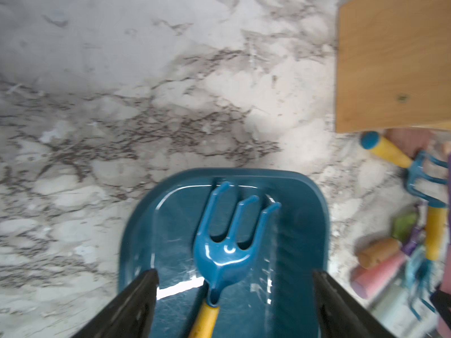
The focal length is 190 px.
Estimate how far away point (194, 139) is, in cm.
18.3
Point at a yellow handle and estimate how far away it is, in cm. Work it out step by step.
Position in the image: (436, 218)
Edge pixels: (430, 260), (438, 207)
Size in the image = √((438 - 430)² + (260 - 207)²) = 54 px
Actual size ≈ 9.0 cm
Distance = focal length × actual size / size in the image = 190 × 9.0 / 54 = 31.7 cm
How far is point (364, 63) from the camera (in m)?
0.22
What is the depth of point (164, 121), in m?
0.17
